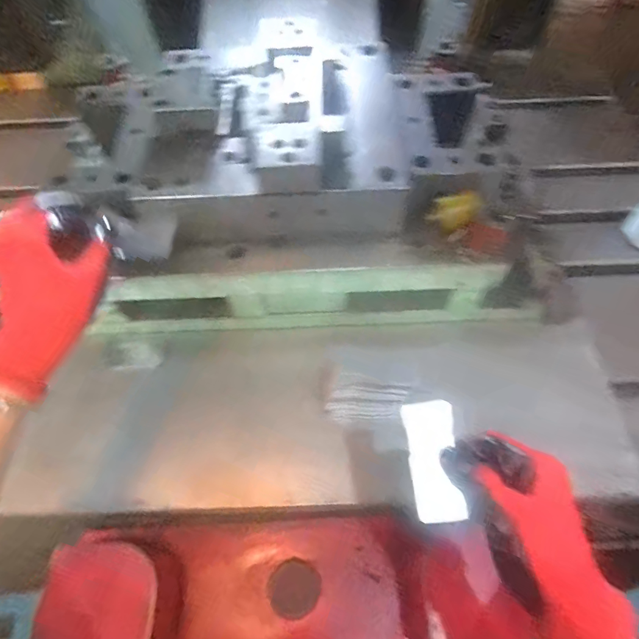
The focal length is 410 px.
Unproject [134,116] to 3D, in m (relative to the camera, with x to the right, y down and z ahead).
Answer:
(-0.224, -0.246, 0.496)

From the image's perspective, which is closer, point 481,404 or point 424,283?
point 424,283

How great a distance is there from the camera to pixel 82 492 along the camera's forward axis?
1.552 ft

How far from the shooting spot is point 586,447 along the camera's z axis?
0.47 m

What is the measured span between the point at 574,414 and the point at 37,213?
22.57 inches

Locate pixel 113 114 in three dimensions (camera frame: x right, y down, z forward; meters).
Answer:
(-0.257, -0.256, 0.513)

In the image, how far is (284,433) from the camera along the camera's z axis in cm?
50.3

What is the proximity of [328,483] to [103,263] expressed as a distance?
0.33 meters

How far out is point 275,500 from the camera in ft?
1.55

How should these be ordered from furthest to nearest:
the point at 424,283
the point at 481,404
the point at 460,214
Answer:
the point at 481,404 → the point at 424,283 → the point at 460,214

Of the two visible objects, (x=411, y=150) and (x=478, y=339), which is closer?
(x=411, y=150)

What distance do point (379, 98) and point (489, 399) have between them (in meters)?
0.39

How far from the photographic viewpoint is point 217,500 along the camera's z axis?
18.52 inches

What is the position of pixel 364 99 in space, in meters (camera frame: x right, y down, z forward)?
(0.050, -0.247, 0.461)

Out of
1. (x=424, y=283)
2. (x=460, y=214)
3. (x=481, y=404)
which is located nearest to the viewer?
(x=460, y=214)

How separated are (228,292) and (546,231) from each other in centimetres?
47.2

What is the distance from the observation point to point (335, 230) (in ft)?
1.51

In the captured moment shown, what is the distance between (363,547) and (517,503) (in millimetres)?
316

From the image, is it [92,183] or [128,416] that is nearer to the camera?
[92,183]

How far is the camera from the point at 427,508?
0.30 meters

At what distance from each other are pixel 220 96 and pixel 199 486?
452 mm

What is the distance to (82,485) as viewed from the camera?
477 millimetres

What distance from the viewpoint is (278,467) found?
0.49m
